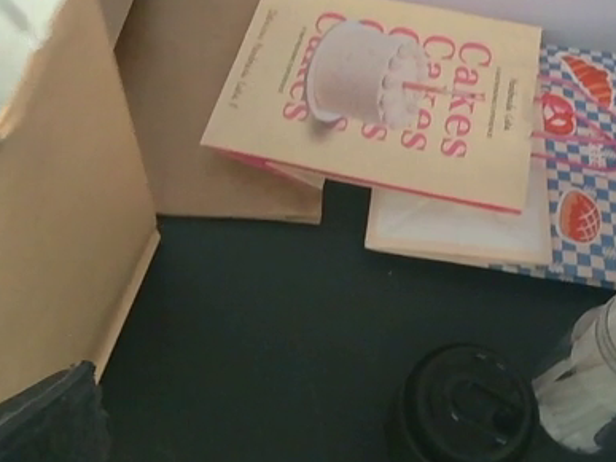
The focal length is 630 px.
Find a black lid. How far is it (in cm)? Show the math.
Location: (467, 405)
Edge pixels: (416, 366), (521, 459)
Size in pixels = sqrt((521 - 416)^2 + (459 - 366)^2) = 140 px
Real size ≈ 8.0 cm
Distance = focal length * real size / size in pixels = 630 * 8.0 / 140 = 36.0 cm
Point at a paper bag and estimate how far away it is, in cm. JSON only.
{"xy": [7, 282], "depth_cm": 27.4}
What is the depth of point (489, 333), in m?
0.481
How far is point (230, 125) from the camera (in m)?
0.528
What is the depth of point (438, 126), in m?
0.539
